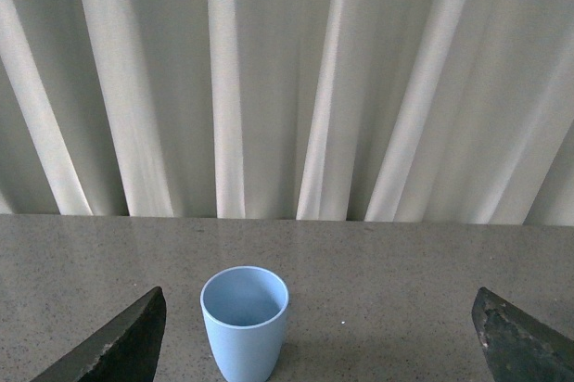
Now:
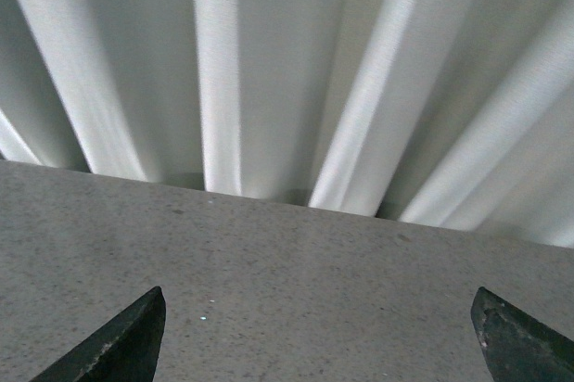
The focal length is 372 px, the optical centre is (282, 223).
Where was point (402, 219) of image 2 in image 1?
[366, 219]
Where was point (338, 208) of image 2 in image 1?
[317, 217]
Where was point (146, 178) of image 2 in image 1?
[172, 213]
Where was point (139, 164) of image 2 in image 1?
[169, 202]
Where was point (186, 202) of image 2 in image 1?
[205, 226]
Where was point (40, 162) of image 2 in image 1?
[91, 212]
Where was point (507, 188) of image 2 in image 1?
[430, 183]
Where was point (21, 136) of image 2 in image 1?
[84, 190]
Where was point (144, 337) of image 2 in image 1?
on the gripper
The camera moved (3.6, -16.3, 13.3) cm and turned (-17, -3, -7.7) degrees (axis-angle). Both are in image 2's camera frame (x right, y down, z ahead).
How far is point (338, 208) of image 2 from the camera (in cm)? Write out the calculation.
Match in image 1: (317, 217)
Lens distortion: small
Corrected for the turn = (317, 217) rotated by (17, 3, 7.7) degrees = (347, 109)
Shift in y = 109 - 208 = -99 px
Pixels from centre = 109 - 223 = -114 px
Depth = (focal length · move down - pixels from centre · move ahead) / shift = (372 · (-16.3) - (-114) · 13.3) / (-99) = (-6063.6 - (-1516.2)) / (-99) = -4547.4 / (-99) = 45.9 cm
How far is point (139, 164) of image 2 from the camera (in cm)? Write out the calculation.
Match in image 1: (169, 202)
Lens distortion: small
Corrected for the turn = (169, 202) rotated by (17, 3, 7.7) degrees = (195, 72)
Shift in y = 72 - 164 = -92 px
Pixels from centre = 72 - 223 = -151 px
Depth = (focal length · move down - pixels from centre · move ahead) / shift = (372 · (-16.3) - (-151) · 13.3) / (-92) = (-6063.6 - (-2008.3)) / (-92) = -4055.3 / (-92) = 44.1 cm
